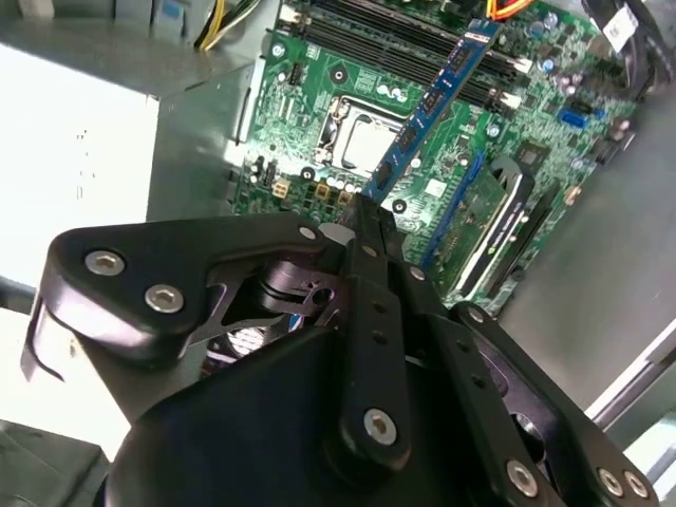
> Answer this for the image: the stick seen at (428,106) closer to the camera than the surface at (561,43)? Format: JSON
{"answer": true}
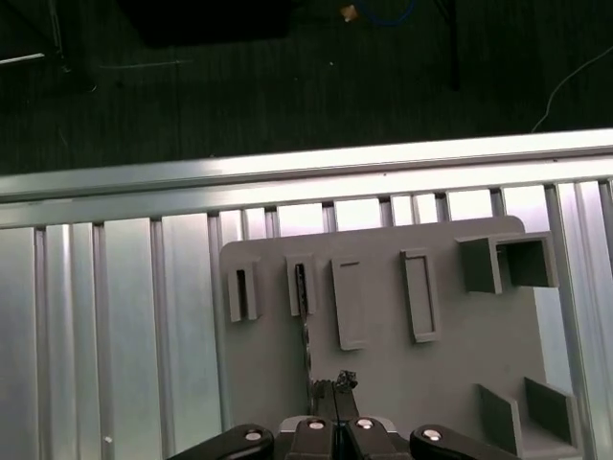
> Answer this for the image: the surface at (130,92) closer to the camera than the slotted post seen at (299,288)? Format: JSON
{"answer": false}
